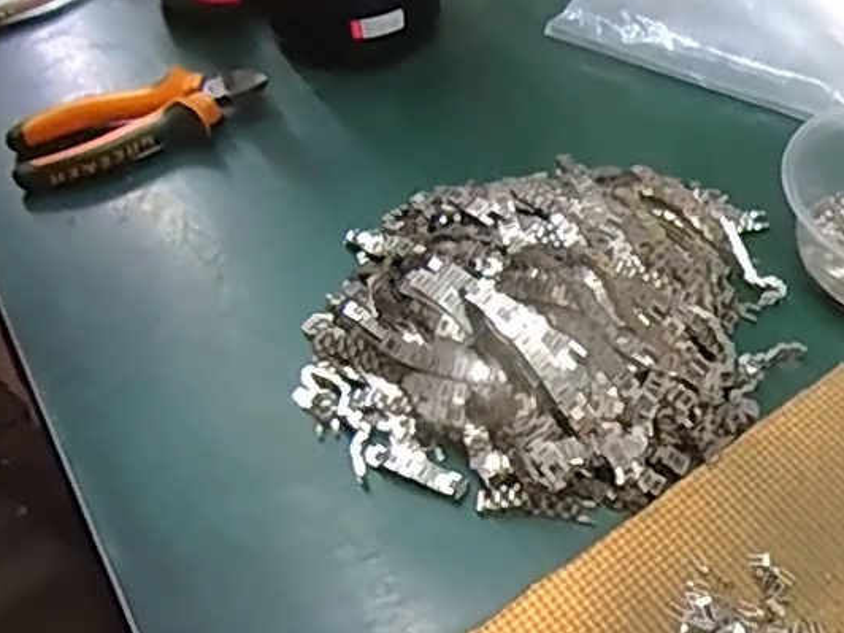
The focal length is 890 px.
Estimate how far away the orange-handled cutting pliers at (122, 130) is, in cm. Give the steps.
Edge pixels: (16, 159), (268, 80)
Real size parallel to the image plane ≈ 16.2 cm
Size in the image = √((268 − 16)² + (159 − 80)²) = 264 px
Depth = focal length × real size ÷ size in the image = 890 × 16.2 ÷ 264 = 54.6 cm
